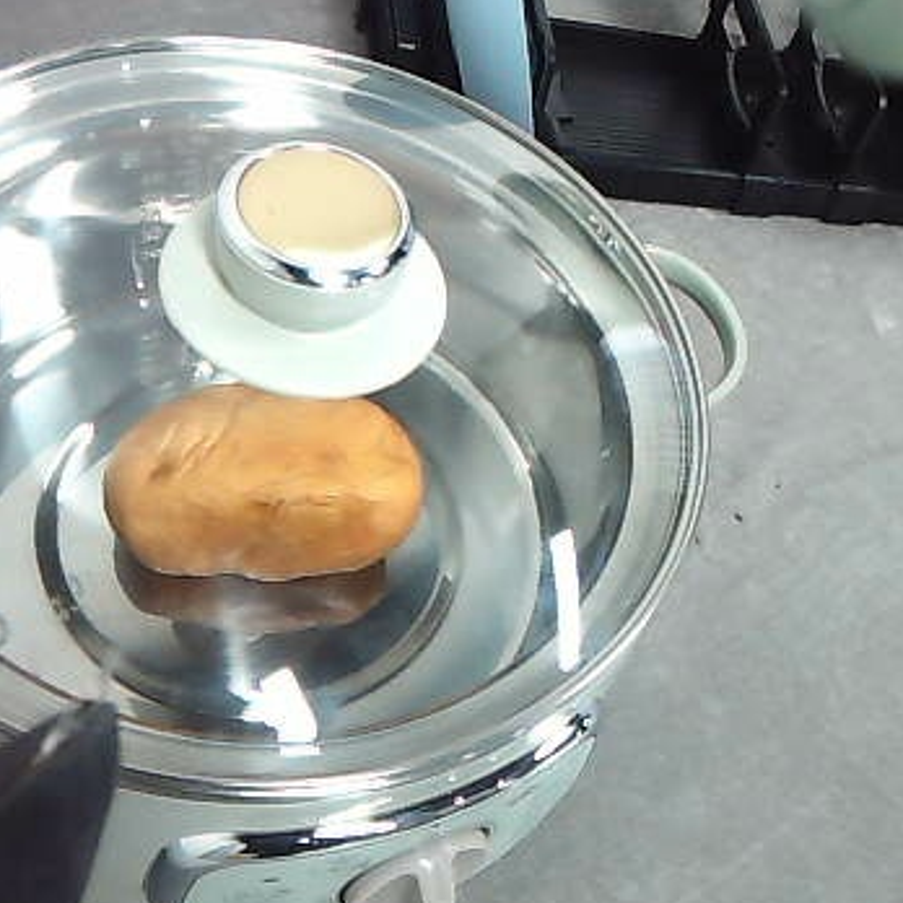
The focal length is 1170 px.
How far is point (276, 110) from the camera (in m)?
0.386
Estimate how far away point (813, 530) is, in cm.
51.8
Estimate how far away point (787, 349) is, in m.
0.580
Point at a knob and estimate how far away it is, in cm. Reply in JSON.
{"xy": [416, 883], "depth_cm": 29.2}
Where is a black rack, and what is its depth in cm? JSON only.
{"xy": [727, 120], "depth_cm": 63.9}
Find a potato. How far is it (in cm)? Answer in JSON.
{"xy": [242, 481], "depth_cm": 34.4}
